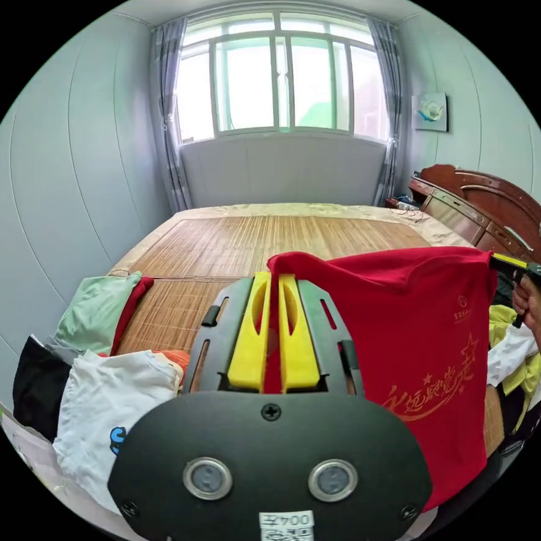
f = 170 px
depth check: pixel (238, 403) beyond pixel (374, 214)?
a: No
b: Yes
a
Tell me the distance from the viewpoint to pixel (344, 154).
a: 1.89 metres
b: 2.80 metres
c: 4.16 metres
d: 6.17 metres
a
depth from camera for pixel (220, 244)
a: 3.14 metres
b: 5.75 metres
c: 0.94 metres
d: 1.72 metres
c
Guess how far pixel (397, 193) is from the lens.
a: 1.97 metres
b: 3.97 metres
a
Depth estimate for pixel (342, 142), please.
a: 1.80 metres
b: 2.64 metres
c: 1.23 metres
a
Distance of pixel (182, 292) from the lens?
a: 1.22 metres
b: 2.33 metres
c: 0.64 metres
c
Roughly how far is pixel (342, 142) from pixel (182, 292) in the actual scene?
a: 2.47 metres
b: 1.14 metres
a
